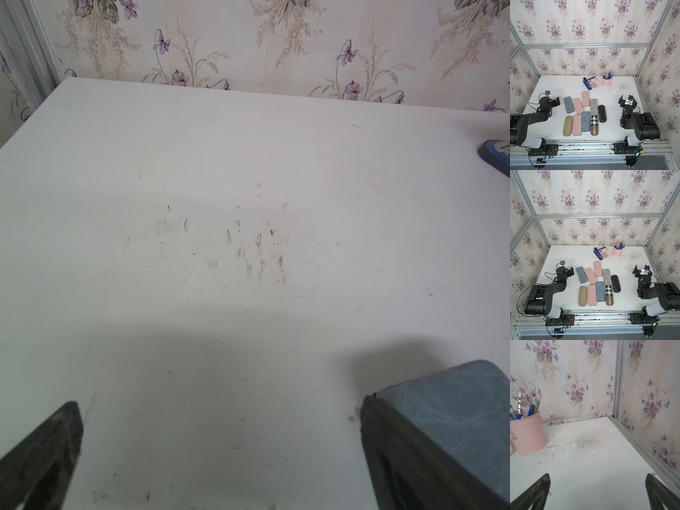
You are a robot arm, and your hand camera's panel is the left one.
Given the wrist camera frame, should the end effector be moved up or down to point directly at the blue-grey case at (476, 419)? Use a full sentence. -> In the wrist camera frame, the gripper points at the blue-grey case at (476, 419) by going down.
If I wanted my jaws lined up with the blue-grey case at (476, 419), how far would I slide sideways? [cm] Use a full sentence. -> I need to move sideways to line up with the blue-grey case at (476, 419), and the move is 11.7 cm to the right.
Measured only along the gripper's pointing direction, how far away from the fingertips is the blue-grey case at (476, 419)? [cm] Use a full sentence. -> In the gripper's forward direction, the gap from the tips to the blue-grey case at (476, 419) measures 2.4 cm.
